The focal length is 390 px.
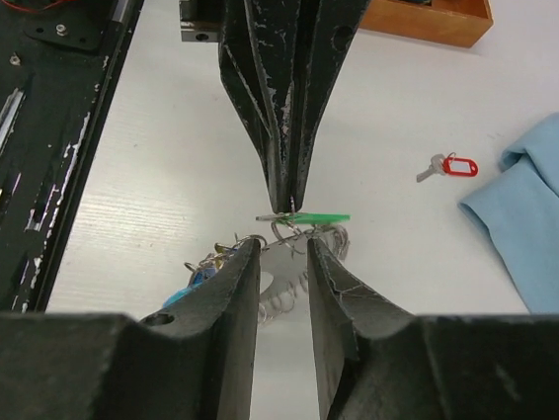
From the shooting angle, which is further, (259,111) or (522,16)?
(522,16)

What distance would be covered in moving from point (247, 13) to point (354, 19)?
0.04 m

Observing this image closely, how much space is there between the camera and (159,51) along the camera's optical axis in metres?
0.41

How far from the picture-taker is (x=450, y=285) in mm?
398

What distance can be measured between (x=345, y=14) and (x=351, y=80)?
343 mm

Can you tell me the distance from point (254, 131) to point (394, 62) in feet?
1.20

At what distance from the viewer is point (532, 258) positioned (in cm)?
40.8

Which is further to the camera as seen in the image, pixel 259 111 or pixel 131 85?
pixel 131 85

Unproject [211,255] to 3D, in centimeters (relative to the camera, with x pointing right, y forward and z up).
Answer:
(-5.8, 33.7, -3.9)

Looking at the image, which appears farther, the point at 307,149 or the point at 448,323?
the point at 307,149

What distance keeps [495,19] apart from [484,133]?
0.705 ft

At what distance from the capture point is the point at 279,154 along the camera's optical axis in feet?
0.52

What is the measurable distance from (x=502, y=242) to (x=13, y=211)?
47.4cm

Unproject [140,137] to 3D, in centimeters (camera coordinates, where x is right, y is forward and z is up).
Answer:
(-13.5, 37.6, 7.0)

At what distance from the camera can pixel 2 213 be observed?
1.067 ft

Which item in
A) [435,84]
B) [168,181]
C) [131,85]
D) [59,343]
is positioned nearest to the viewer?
[59,343]

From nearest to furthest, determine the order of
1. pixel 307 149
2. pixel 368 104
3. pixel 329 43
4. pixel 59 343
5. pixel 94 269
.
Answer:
pixel 59 343 → pixel 329 43 → pixel 307 149 → pixel 94 269 → pixel 368 104

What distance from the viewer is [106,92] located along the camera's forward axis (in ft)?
1.26

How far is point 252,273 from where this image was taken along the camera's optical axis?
0.347 feet

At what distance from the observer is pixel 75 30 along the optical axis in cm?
38.7

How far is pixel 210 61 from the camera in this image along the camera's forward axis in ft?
1.39

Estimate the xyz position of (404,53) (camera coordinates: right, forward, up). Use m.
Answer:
(0.163, 0.492, 0.203)
